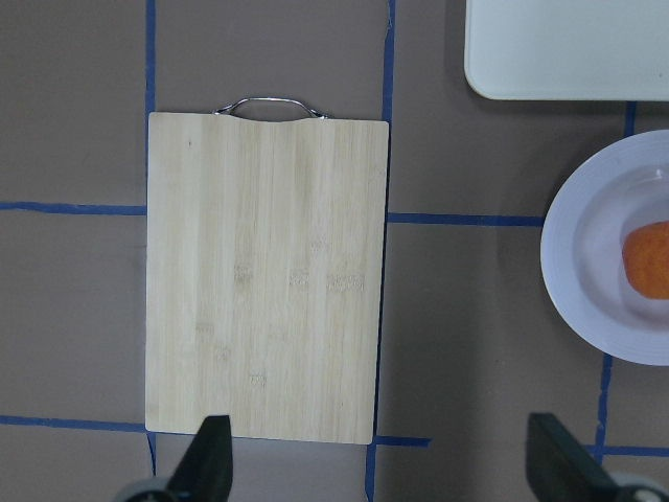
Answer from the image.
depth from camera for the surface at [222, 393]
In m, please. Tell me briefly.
0.510 m, roughly.
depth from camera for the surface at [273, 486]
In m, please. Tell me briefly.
0.527 m, roughly.
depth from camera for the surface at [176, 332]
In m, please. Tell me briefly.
0.506 m, roughly.
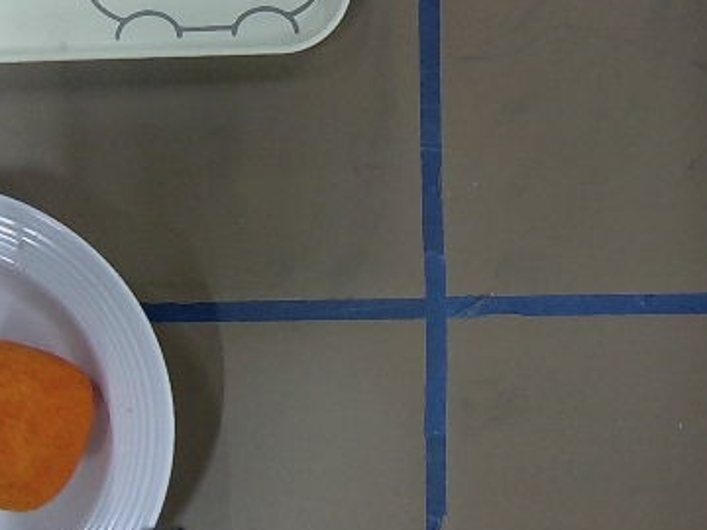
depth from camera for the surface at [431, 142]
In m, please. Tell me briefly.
0.435 m, roughly.
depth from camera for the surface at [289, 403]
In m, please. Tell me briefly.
0.451 m, roughly.
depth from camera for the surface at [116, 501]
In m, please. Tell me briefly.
0.435 m, roughly.
